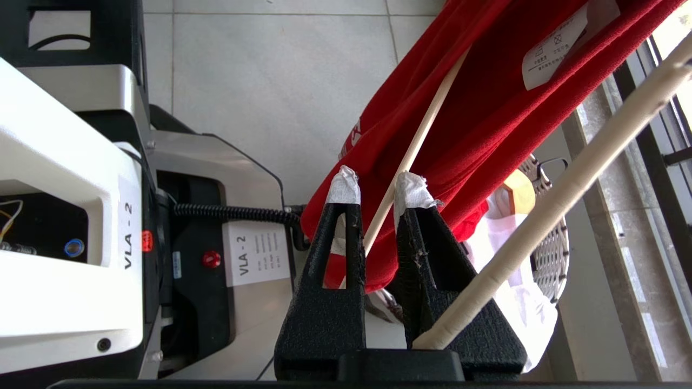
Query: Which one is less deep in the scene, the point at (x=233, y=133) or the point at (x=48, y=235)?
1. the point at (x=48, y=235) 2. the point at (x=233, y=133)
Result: 1.
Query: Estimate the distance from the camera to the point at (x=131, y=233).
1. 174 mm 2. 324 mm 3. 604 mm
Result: 2.
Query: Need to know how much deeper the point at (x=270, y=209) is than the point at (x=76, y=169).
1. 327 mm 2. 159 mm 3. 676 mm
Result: 1.
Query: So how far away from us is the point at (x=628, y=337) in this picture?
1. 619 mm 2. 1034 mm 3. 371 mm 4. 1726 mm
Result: 1.
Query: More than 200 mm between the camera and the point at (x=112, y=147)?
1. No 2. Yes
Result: 2.
